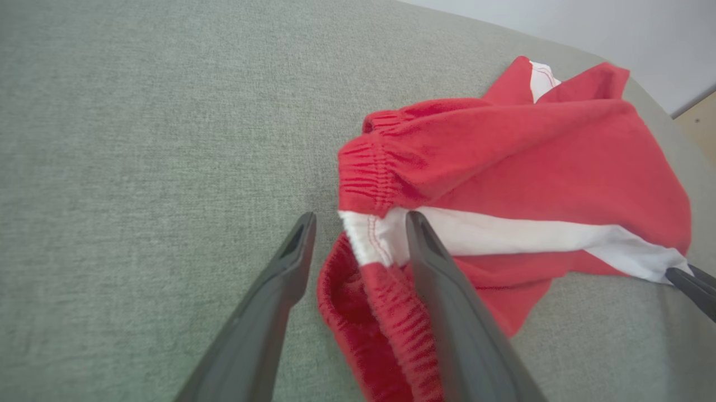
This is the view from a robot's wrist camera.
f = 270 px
The spot at pixel column 253, row 31 vs the spot at pixel column 244, row 130, which is nearer the lens?
Answer:
The spot at pixel column 244, row 130
What's nearer the camera in this picture, the spot at pixel column 468, row 71 or the spot at pixel column 585, row 230?
Answer:
The spot at pixel column 585, row 230
At what distance from the camera does the spot at pixel column 316, row 35 appear? No need to be exact.
Answer:
About 0.21 metres
How far away does the spot at pixel column 212, row 48 sit from the point where this was shot? No need to be exact.
Answer:
About 0.17 metres
